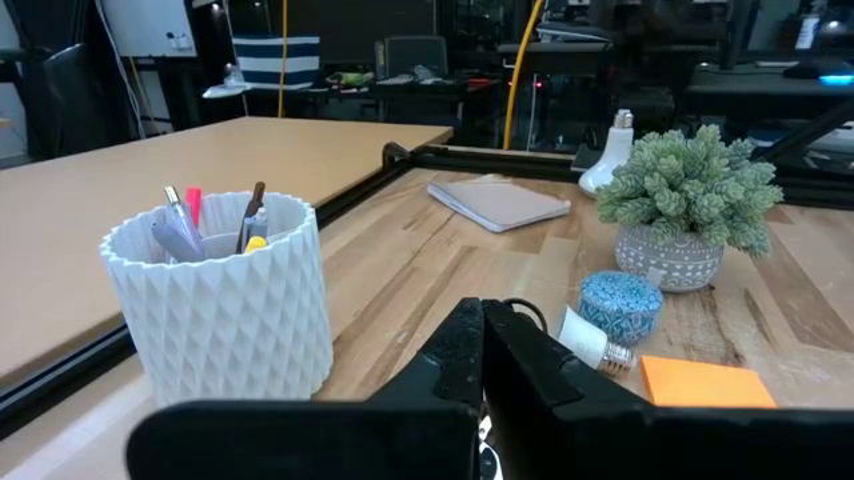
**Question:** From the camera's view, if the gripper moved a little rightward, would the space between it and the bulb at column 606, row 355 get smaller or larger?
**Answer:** smaller

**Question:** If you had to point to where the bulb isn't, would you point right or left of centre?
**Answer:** left

